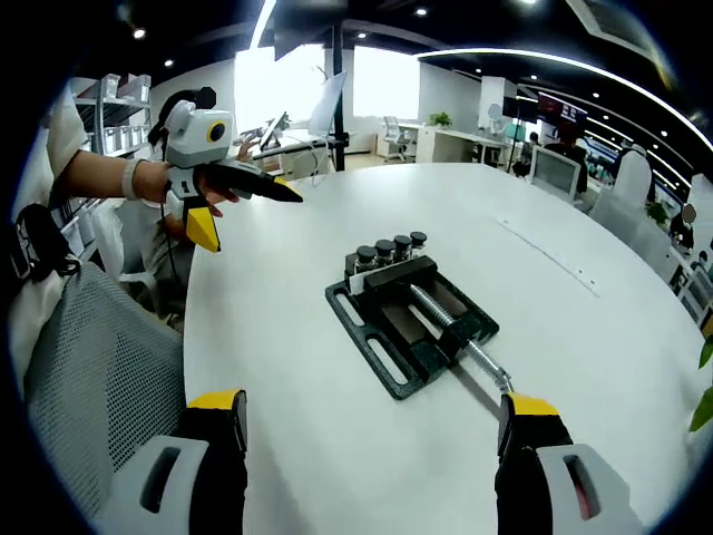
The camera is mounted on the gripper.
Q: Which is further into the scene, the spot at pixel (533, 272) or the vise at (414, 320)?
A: the spot at pixel (533, 272)
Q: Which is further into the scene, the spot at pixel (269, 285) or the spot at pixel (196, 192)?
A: the spot at pixel (269, 285)
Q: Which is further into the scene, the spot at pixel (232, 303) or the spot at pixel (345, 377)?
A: the spot at pixel (232, 303)
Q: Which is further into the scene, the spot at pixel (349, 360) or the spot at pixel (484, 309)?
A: the spot at pixel (484, 309)
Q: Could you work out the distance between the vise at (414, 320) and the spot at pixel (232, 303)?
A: 8.5 in
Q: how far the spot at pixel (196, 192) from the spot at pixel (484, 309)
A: 12.8 in
